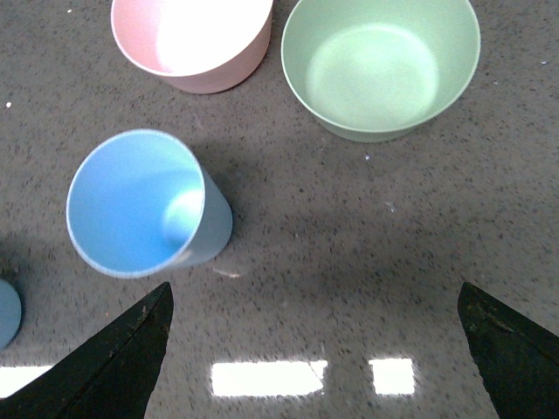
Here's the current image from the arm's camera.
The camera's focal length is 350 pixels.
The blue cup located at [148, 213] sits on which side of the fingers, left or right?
Left

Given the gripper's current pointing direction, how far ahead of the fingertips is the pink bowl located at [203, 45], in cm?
About 22.6 cm

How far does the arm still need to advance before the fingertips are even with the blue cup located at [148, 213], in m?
About 0.123 m

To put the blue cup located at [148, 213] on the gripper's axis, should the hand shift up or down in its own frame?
Down

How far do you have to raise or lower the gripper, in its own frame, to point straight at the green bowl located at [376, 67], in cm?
Up: 3.7 cm

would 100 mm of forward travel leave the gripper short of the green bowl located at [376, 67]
Yes

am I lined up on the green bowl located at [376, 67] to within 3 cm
No

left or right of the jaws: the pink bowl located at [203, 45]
Left

